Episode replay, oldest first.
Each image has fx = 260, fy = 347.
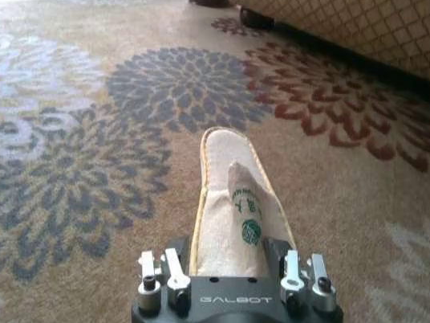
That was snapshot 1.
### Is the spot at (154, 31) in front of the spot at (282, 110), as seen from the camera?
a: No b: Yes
a: No

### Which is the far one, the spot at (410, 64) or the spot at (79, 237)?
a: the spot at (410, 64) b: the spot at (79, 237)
a: the spot at (410, 64)

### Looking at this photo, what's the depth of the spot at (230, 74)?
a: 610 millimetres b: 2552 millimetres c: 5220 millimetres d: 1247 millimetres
a: 610 millimetres

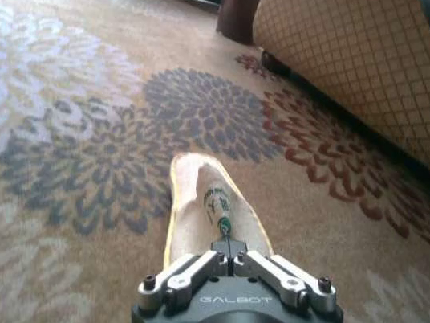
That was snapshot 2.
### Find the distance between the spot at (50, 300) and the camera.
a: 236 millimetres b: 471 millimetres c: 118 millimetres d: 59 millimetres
a: 236 millimetres

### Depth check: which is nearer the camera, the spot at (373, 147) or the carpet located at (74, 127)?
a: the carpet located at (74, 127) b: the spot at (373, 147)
a: the carpet located at (74, 127)

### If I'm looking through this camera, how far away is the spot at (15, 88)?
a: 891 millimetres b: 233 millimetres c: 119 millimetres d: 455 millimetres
d: 455 millimetres

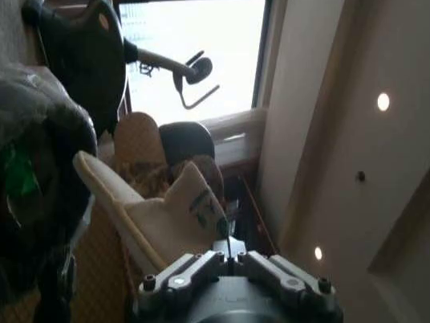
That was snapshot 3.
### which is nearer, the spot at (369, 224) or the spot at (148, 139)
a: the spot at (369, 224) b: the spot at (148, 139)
b: the spot at (148, 139)

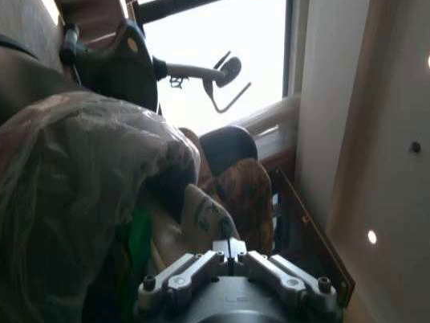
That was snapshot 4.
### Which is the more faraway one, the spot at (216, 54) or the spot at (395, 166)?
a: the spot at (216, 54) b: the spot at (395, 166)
a: the spot at (216, 54)

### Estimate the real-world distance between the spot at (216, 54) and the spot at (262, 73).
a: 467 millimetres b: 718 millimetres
b: 718 millimetres

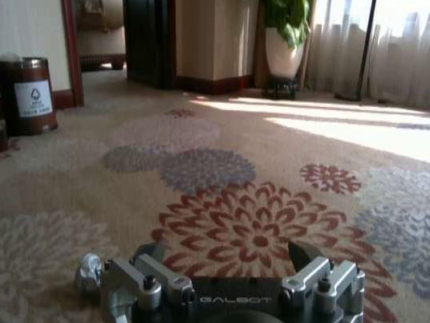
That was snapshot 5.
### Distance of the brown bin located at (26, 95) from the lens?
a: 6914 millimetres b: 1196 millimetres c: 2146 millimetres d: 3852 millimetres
b: 1196 millimetres

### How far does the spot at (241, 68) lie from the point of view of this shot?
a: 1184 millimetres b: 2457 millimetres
b: 2457 millimetres

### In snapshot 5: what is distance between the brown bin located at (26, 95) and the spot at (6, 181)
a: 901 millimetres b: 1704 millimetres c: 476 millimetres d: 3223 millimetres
c: 476 millimetres

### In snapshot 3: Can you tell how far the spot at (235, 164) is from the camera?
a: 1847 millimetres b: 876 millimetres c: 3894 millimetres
c: 3894 millimetres

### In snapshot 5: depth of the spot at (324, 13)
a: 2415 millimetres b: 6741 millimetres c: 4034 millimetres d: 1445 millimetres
a: 2415 millimetres

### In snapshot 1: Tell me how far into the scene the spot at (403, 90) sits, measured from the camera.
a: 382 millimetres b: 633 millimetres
b: 633 millimetres

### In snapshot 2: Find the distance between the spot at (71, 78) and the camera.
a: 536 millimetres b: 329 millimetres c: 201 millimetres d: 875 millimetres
a: 536 millimetres

